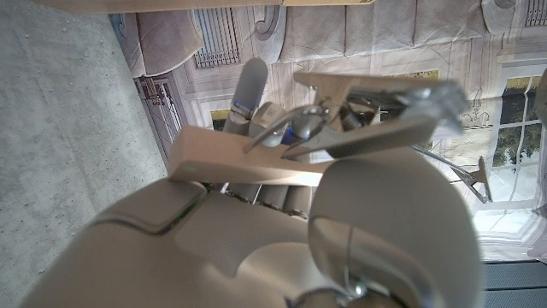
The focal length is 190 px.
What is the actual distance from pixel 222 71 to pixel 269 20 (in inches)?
7.52

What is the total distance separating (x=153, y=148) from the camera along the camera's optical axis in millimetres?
789

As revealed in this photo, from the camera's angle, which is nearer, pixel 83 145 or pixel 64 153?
pixel 64 153

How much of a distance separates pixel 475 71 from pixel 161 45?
2.913ft

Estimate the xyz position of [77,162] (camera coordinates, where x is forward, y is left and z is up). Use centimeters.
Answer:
(48.6, 51.1, -0.3)

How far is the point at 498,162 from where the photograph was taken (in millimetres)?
593

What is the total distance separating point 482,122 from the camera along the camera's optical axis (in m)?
0.562

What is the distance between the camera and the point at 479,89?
0.541m

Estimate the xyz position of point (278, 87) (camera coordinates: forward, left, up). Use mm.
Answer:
(602, -4, 214)

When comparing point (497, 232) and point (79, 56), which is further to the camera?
point (497, 232)

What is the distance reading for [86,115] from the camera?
20.30 inches

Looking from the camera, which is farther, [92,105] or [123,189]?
[123,189]

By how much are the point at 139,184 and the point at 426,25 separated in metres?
1.023

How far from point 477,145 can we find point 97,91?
1139 millimetres

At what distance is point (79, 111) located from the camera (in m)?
0.499

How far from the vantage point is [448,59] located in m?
0.531

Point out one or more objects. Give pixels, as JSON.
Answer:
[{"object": "stick", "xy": [248, 158]}]

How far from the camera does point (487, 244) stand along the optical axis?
28.61 inches
